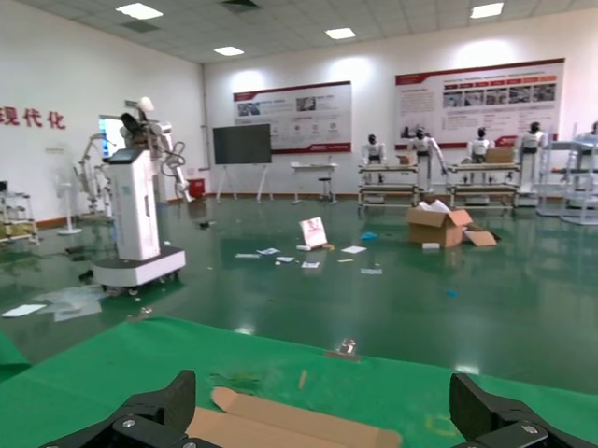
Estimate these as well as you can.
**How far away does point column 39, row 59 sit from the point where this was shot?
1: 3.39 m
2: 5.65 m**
2

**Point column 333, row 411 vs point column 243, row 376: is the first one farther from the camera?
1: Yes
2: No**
2

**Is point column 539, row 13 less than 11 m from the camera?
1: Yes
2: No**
1

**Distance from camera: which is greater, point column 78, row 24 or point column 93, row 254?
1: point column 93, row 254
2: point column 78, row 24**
2

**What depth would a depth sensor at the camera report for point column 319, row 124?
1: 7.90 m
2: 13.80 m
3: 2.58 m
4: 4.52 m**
1

